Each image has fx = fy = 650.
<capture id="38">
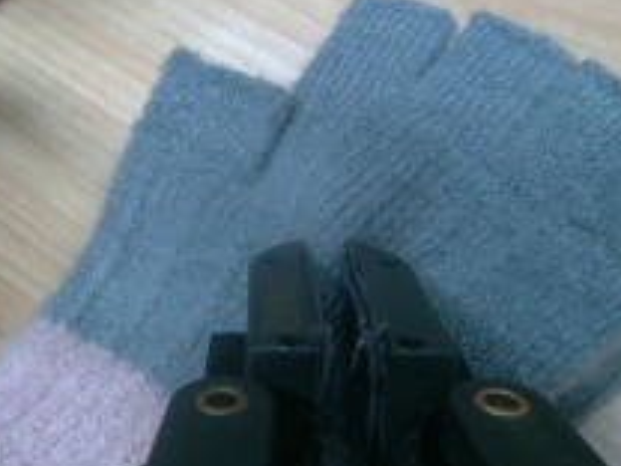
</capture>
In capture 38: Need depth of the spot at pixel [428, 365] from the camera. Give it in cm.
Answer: Close to 7.3 cm.
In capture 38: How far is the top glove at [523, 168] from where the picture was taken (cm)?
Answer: That's 10.6 cm.
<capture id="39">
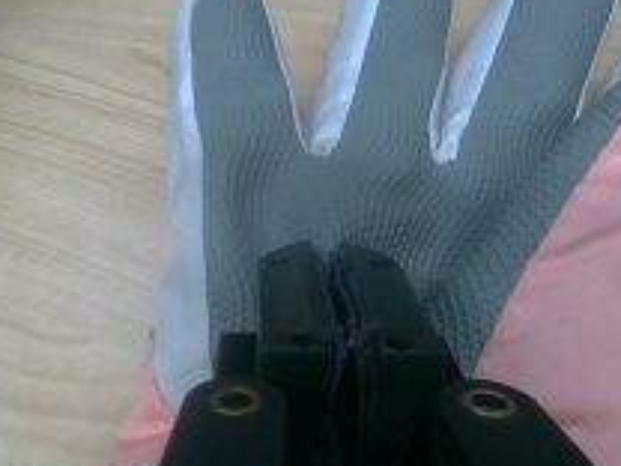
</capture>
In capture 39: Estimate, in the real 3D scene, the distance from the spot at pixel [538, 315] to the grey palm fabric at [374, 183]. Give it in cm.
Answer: Approximately 5.1 cm.
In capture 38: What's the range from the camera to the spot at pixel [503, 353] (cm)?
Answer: Around 10.1 cm.
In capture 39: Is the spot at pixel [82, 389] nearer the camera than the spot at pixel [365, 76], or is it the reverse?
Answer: the spot at pixel [82, 389]
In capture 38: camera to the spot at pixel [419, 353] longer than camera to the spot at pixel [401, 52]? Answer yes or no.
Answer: no
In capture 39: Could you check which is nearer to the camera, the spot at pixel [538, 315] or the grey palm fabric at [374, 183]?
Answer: The spot at pixel [538, 315] is the nearer one.
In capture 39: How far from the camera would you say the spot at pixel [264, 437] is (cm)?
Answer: Looks like 6.5 cm.
